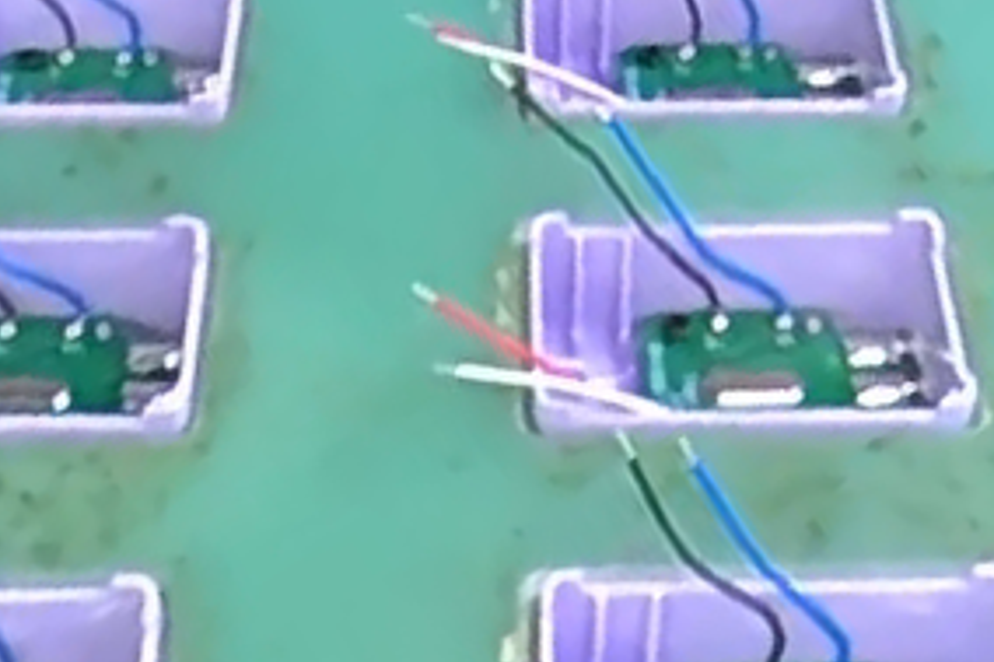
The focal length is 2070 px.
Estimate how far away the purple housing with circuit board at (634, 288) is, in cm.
15.2
